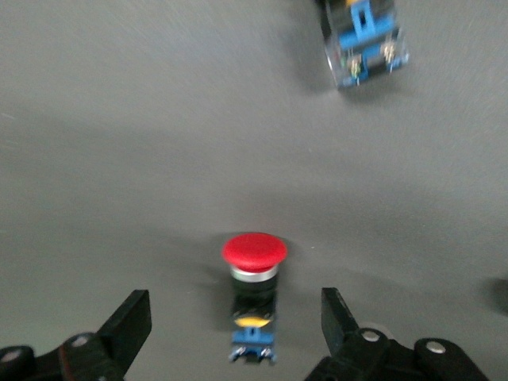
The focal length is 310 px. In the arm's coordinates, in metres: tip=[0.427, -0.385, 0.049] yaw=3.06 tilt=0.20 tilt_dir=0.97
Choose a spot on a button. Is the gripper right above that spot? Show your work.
Button: pixel (255, 290)
Going straight down, the gripper lands at: (244, 282)
Offset right in the picture ≈ 0.006 m
Offset up in the picture ≈ -0.005 m
Picture right, in the arm's axes = (cos(yaw), sin(yaw)) = (cos(3.06), sin(3.06)) = (-0.997, 0.082)
Picture up, in the arm's axes = (-sin(yaw), cos(yaw)) = (-0.082, -0.997)
Move = offset right × picture right + offset up × picture up = 0.006 × (-0.997, 0.082) + (-0.005) × (-0.082, -0.997) = (-0.006, 0.005) m
New position = tip + move = (0.427, -0.385) + (-0.006, 0.005) = (0.421, -0.380) m
Length of the move = √((-0.006)² + 0.005²) = 0.008 m
Lined up (within 0.02 m)? 0.008 < 0.02, so yes
